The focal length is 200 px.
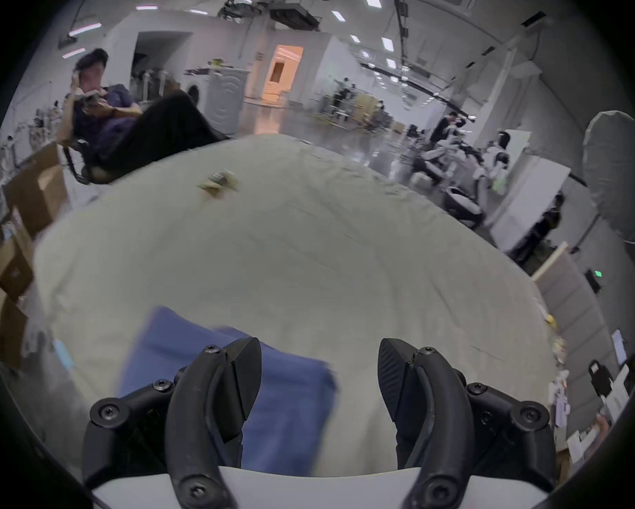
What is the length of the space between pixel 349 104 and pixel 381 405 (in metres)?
6.264

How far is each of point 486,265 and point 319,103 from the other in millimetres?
6746

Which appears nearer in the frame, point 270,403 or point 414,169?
point 270,403

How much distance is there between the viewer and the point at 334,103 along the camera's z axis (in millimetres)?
4654

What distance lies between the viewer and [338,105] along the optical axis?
4549 mm

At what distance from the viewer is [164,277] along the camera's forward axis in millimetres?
258

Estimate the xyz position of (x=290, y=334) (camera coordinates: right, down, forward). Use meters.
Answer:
(-0.039, 0.115, 0.270)

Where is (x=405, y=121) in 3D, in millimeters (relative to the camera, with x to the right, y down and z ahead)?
(2850, -4311, 5102)

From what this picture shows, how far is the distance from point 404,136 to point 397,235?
6.634m

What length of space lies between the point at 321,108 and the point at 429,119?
11.704 feet

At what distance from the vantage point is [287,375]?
21.9cm

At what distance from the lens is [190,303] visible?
0.248 metres

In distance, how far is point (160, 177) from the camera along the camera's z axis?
42.2 cm

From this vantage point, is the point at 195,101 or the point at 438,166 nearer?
the point at 195,101

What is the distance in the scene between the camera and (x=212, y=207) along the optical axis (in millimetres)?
400

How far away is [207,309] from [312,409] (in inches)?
7.77

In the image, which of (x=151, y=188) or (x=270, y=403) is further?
(x=151, y=188)

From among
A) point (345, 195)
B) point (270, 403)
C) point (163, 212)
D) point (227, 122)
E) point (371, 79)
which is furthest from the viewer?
point (371, 79)

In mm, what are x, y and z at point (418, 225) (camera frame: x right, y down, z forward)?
(365, -103, 652)

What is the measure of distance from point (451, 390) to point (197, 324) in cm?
28.2

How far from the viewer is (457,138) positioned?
2.577m

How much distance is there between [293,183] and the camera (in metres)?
0.577

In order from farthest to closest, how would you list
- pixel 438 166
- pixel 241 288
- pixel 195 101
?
pixel 438 166 → pixel 195 101 → pixel 241 288
